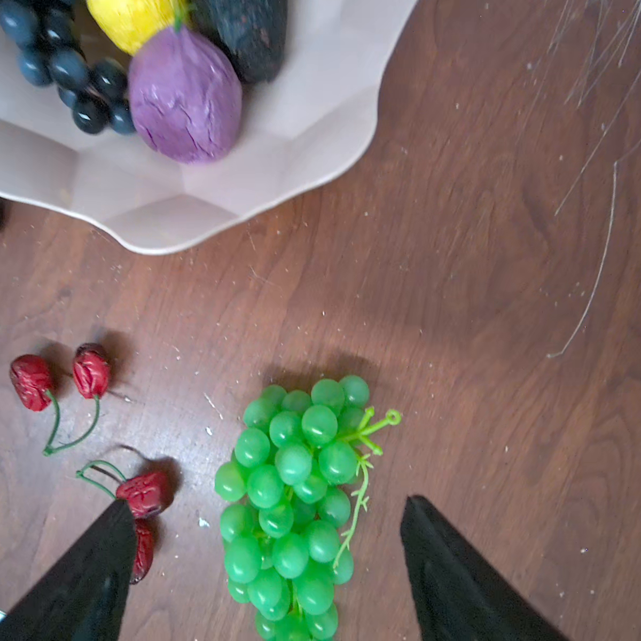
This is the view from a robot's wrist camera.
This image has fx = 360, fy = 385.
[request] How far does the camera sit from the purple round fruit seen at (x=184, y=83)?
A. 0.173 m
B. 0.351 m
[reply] A
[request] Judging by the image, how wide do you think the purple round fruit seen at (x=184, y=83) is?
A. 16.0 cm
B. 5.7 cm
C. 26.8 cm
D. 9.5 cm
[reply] B
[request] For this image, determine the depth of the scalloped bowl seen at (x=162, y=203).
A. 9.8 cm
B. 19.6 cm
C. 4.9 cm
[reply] B
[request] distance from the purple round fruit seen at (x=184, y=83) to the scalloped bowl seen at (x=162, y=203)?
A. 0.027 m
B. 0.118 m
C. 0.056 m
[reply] C
